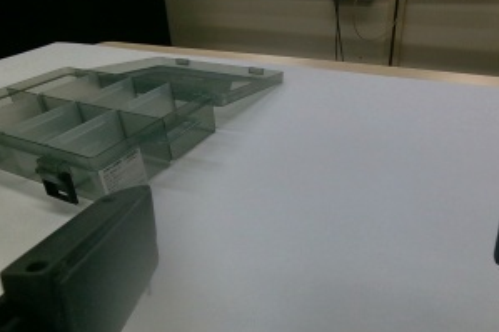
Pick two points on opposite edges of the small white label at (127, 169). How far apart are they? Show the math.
True span ≈ 3.1 cm
Endpoints: (101, 177), (143, 165)
Span in the image = √((143 - 101)² + (177 - 165)²) = 44 px
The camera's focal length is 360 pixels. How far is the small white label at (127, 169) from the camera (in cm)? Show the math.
Depth = focal length × true span / span in the image = 360 × 3.1 / 44 = 25.4 cm
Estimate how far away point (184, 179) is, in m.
0.27
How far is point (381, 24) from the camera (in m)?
1.45
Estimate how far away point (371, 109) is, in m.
0.37
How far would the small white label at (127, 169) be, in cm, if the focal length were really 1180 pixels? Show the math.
Depth = focal length × true span / span in the image = 1180 × 3.1 / 44 = 83.1 cm
